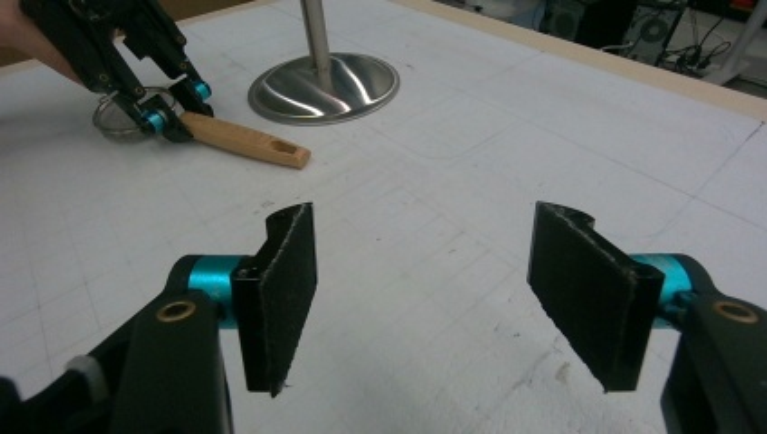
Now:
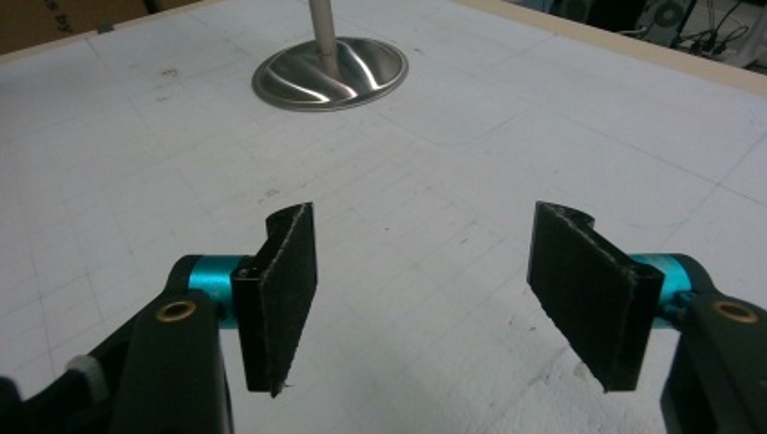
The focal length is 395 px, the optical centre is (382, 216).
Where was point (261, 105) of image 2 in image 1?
[257, 119]
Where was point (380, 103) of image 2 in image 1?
[373, 118]
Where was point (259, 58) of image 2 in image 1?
[255, 73]
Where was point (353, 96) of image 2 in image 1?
[346, 111]
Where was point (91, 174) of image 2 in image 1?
[89, 186]
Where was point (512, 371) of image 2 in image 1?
[497, 375]
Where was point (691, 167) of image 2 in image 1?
[669, 180]
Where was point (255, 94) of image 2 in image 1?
[251, 108]
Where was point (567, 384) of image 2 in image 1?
[549, 387]
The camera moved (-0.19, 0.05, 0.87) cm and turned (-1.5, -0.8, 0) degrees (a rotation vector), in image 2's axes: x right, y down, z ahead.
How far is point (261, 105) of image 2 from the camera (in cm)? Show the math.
Same point in image 1: (257, 119)
Lens distortion: small
Corrected for the turn = (257, 119) rotated by (1.5, 0.8, 0) degrees = (262, 108)
Shift in y = 108 - 105 = 3 px, too small to triangulate
Depth: about 34.1 cm
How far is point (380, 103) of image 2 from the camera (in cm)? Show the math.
Same point in image 1: (373, 118)
Lens distortion: small
Corrected for the turn = (373, 118) rotated by (1.5, 0.8, 0) degrees = (378, 107)
Shift in y = 107 - 103 = 4 px, too small to triangulate
Depth: about 33.0 cm
